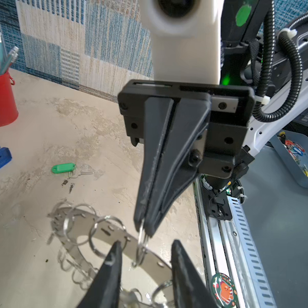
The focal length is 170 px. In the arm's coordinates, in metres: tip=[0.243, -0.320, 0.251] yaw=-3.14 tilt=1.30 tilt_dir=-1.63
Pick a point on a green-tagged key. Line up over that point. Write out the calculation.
Green-tagged key: pixel (63, 168)
Where the gripper would land: (144, 248)
Error right in the image ≈ -0.130 m
Error up in the image ≈ 0.222 m
Image right, in the arm's axes = (cos(yaw), sin(yaw)) = (cos(-3.14), sin(-3.14)) = (-1.000, -0.002)
Image up, in the arm's axes = (-sin(yaw), cos(yaw)) = (0.002, -1.000)
Move = error right * image right + error up * image up = -0.130 * (-1.000, -0.002) + 0.222 * (0.002, -1.000) = (0.130, -0.222) m
New position = tip + move = (0.243, -0.320) + (0.130, -0.222) = (0.373, -0.542) m
Distance to move = sqrt(0.130^2 + (-0.222)^2) = 0.257 m
Lined up before the move (within 0.02 m)? 0.257 >= 0.02, so no
